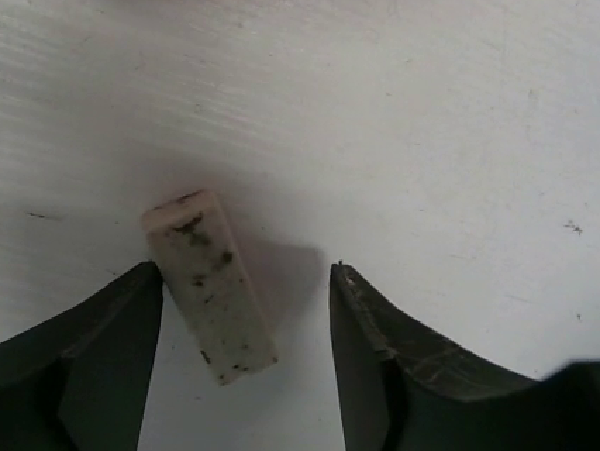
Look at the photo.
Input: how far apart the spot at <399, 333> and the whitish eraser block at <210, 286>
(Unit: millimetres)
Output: about 62 millimetres
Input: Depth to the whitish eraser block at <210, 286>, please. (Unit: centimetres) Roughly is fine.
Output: about 14 centimetres
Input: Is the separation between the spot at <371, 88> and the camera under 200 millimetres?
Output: yes
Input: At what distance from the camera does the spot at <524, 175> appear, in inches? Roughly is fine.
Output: about 7 inches
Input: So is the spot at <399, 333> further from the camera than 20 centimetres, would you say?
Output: no
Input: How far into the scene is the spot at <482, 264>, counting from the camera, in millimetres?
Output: about 179 millimetres
